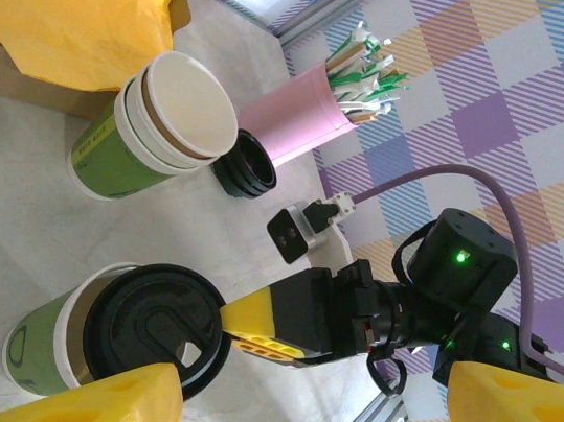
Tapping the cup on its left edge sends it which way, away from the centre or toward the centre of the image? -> toward the centre
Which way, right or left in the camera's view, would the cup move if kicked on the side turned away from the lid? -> right
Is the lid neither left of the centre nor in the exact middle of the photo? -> no
